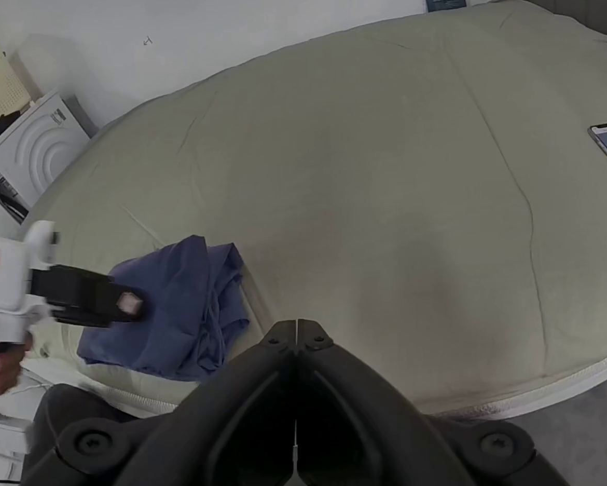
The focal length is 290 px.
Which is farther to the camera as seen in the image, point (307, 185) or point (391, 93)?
point (391, 93)

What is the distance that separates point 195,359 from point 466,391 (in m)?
0.244

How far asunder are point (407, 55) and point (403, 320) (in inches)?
23.94

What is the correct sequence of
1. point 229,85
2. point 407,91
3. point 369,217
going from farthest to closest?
point 229,85
point 407,91
point 369,217

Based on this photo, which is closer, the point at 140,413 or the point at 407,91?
the point at 140,413

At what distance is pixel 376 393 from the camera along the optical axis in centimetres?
6.9

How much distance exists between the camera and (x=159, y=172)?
0.588m

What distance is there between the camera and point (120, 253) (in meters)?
0.456

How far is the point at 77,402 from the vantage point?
0.982 feet

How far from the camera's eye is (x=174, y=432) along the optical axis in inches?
2.08

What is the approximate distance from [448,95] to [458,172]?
19.3 centimetres

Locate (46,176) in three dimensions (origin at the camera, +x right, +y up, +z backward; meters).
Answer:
(-1.211, 0.261, -1.015)

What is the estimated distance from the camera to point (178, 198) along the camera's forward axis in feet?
1.621

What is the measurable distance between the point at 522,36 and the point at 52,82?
2134 mm

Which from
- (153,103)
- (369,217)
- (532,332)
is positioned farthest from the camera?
(153,103)

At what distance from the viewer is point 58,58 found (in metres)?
0.991

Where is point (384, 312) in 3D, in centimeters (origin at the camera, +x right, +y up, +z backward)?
(7.6, -6.6, -26.8)

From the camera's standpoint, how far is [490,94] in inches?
15.23

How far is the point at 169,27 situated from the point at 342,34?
754 millimetres

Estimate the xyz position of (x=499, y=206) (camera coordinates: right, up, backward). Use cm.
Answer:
(22.0, 3.4, -28.2)

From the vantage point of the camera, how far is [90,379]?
35.0 cm

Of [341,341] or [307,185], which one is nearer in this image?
[341,341]

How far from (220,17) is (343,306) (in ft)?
3.976
